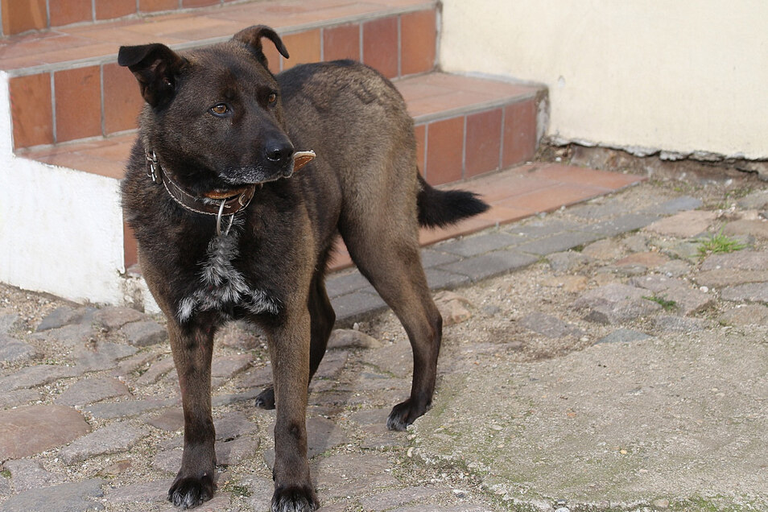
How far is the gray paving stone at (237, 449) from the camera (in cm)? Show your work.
Edges: (215, 455), (258, 446)
Physical span ≈ 14.9 cm
Apparent span = sqrt((258 - 215)^2 + (455 - 446)^2) = 44 px
Focal length ≈ 960 px
Distance = focal length * physical span / apparent span = 960 * 14.9 / 44 = 325.1 cm
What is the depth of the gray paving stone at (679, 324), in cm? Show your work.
Edges: (652, 324), (706, 324)
Physical span ≈ 23.0 cm
Apparent span = 706 - 652 = 54 px
Distance = focal length * physical span / apparent span = 960 * 23.0 / 54 = 408.9 cm
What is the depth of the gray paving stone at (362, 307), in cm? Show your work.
Edges: (336, 319), (385, 303)
Physical span ≈ 24.6 cm
Apparent span = sqrt((385 - 336)^2 + (319 - 303)^2) = 52 px
Distance = focal length * physical span / apparent span = 960 * 24.6 / 52 = 454.2 cm
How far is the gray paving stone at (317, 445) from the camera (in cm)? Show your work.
Edges: (265, 462), (339, 426)
Physical span ≈ 29.3 cm
Apparent span = sqrt((339 - 265)^2 + (462 - 426)^2) = 82 px
Distance = focal length * physical span / apparent span = 960 * 29.3 / 82 = 343.0 cm
